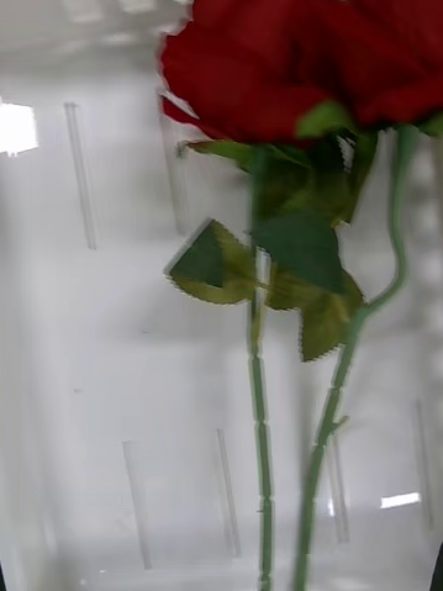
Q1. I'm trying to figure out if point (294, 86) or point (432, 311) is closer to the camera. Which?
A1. point (294, 86)

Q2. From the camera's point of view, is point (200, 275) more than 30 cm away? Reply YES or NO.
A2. NO

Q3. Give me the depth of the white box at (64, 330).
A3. 25.1 cm

